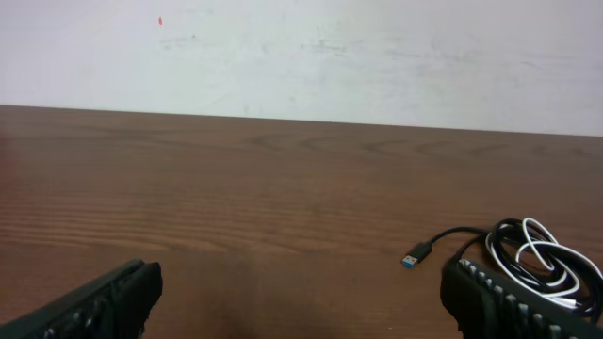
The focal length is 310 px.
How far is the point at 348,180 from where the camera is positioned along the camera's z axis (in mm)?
442

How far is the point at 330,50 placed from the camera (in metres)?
0.543

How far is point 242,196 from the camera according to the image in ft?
1.292

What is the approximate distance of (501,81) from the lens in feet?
1.904

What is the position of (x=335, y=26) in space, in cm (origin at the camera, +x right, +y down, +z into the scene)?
(5.4, -24.6, 52.4)

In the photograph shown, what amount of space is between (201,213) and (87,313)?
0.986ft

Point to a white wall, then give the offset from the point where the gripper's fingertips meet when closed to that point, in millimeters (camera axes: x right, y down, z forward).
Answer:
(301, 46), offset (-3, -252, 443)

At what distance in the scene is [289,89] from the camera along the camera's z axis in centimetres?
57.7

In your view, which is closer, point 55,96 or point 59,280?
point 59,280

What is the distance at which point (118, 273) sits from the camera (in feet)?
0.267

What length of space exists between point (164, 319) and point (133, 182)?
0.710 feet

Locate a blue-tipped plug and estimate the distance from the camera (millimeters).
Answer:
(415, 255), 324 millimeters

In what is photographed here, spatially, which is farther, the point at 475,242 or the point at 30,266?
the point at 475,242

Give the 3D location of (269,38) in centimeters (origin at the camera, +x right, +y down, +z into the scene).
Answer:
(-6.0, -23.0, 53.1)

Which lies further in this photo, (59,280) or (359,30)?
(359,30)

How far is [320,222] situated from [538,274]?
231 millimetres

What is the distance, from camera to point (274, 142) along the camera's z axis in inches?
20.76

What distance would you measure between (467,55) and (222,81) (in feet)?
1.481

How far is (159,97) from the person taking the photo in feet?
1.898

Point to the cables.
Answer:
(531, 263)
